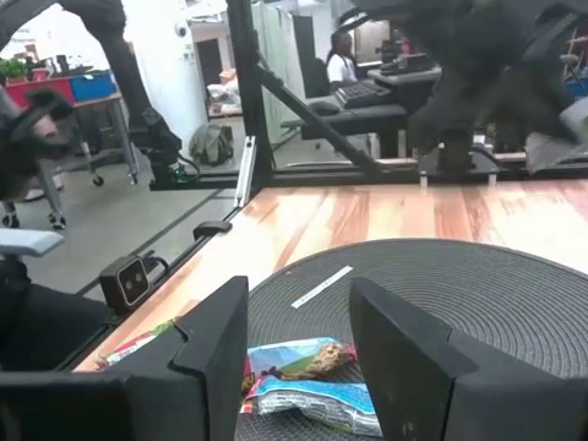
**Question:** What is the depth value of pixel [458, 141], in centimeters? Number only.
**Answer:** 69.7

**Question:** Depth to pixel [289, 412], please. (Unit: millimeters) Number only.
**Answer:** 283

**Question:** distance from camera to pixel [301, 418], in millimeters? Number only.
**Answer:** 278

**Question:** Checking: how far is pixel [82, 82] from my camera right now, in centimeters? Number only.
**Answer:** 318.0

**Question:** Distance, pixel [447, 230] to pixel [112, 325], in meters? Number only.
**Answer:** 0.433

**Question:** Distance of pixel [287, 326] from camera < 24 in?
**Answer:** Yes

